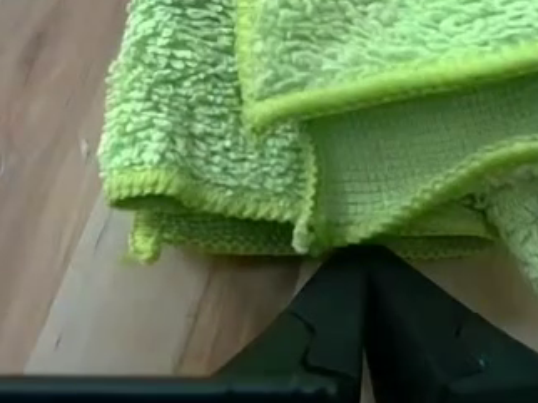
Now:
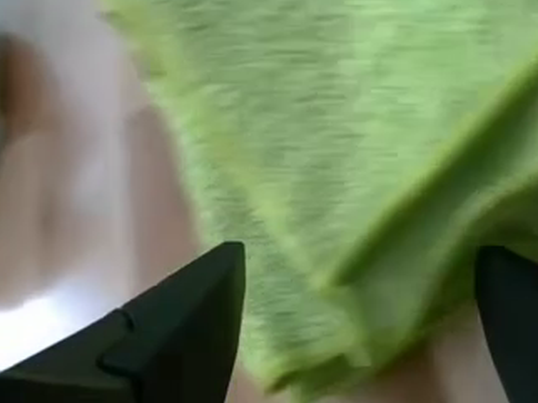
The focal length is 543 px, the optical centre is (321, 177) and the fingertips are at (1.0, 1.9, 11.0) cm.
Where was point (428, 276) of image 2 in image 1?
[415, 199]
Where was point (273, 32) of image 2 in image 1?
out of view
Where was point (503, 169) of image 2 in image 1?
out of view
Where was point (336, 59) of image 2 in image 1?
out of view
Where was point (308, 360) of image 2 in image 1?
[198, 200]
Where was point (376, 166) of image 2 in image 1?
[412, 31]
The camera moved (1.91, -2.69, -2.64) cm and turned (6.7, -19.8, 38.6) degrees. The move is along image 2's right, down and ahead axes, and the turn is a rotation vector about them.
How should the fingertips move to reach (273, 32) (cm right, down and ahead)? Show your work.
In image 1: out of view, so can't triangulate
Depth by eye ~ 13.2 cm
Right of the camera = (x - centre x) * depth / focal length = (273 - 321) * 13.2 / 543 = -1.2 cm
Down from the camera = (y - centre y) * depth / focal length = (32 - 177) * 13.2 / 543 = -3.5 cm
Offset = (right, down, depth) - fingertips = (-1.2, -3.5, 13.2) - (1.0, 1.9, 11.0) = (-2.2, -5.4, 2.2) cm
Would closing now pinch that exact spot? no
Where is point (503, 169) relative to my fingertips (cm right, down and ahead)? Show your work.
In image 1: out of view, so can't triangulate
Depth by eye ~ 9.6 cm
Right of the camera = (x - centre x) * depth / focal length = (503 - 321) * 9.6 / 543 = 3.2 cm
Down from the camera = (y - centre y) * depth / focal length = (169 - 177) * 9.6 / 543 = -0.1 cm
Offset = (right, down, depth) - fingertips = (3.2, -0.1, 9.6) - (1.0, 1.9, 11.0) = (2.2, -2.0, -1.4) cm
Would closing now pinch that exact spot? no
